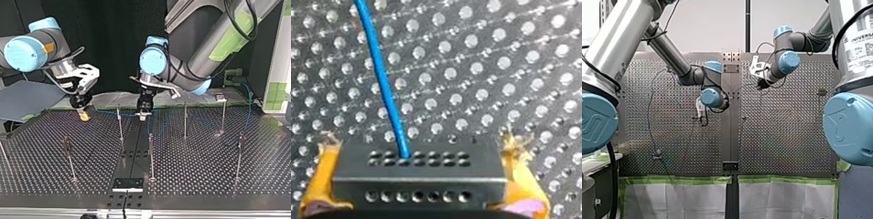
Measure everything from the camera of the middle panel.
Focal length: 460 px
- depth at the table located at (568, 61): 326 millimetres
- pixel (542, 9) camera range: 320 millimetres
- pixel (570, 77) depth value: 329 millimetres
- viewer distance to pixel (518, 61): 332 millimetres
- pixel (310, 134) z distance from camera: 384 millimetres
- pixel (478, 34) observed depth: 333 millimetres
